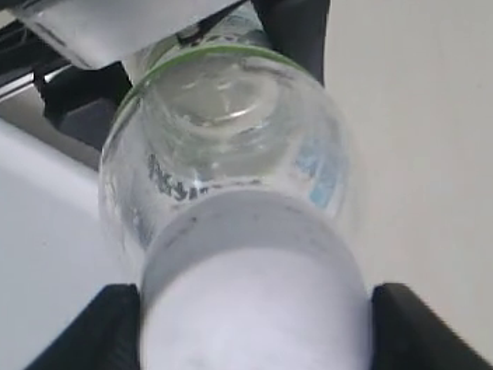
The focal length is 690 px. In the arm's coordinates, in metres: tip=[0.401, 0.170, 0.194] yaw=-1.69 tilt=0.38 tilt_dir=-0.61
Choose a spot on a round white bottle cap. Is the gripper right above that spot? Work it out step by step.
Round white bottle cap: at (251, 341)
Going straight down, the gripper lands at: (160, 203)
Offset right in the image ≈ -0.006 m (as if seen from straight overhead; perspective puts the point's pixel right of the landing spot)
Offset up in the image ≈ 0.007 m (as if seen from straight overhead; perspective puts the point's pixel below the landing spot)
Image right, in the arm's axes = (cos(yaw), sin(yaw)) = (cos(-1.69), sin(-1.69)) = (-0.119, -0.993)
Image up, in the arm's axes = (-sin(yaw), cos(yaw)) = (0.993, -0.119)
Move = offset right × image right + offset up × image up = -0.006 × (-0.119, -0.993) + 0.007 × (0.993, -0.119) = (0.008, 0.005) m
Target = tip + move = (0.401, 0.170) + (0.008, 0.005) = (0.409, 0.175) m
Distance to move = √(0.008² + 0.005²) = 0.009 m
Lined up (within 0.02 m)? 0.009 < 0.02, so yes
